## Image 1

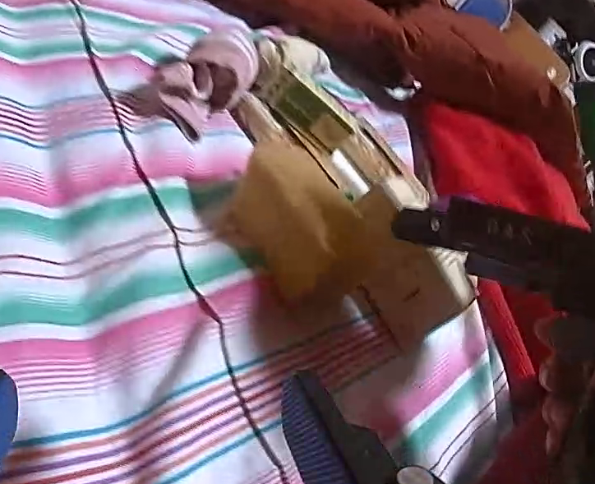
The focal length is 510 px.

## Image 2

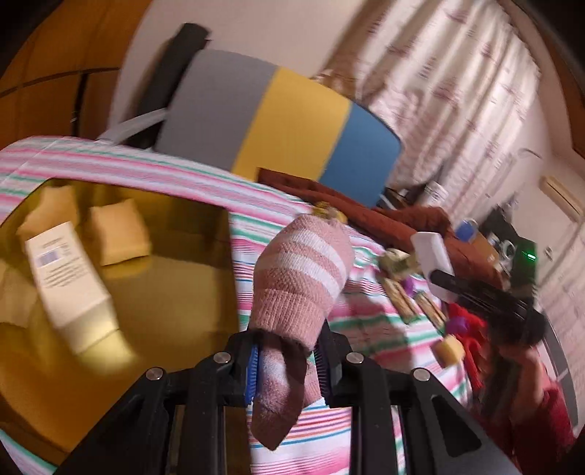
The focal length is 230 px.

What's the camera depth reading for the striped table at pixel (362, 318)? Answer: Maybe 29.5 cm.
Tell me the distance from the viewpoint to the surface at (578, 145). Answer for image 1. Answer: Estimated at 56.4 cm.
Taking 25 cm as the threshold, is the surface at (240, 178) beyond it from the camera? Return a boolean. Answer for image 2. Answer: True
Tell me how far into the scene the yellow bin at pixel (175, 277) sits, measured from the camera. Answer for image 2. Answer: Estimated at 21.8 cm.
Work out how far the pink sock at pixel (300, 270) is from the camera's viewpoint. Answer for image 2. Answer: 9.6 cm, roughly.
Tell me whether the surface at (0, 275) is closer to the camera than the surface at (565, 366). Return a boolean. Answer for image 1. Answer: True
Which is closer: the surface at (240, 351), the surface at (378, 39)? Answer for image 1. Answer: Pretty sure it's the surface at (240, 351).
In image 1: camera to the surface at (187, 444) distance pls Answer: 18.3 cm, roughly.
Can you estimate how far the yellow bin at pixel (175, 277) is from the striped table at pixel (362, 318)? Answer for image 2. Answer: My estimate is 24.6 cm.
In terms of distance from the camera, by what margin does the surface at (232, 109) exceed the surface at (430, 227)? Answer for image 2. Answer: I'd say 15.8 cm.
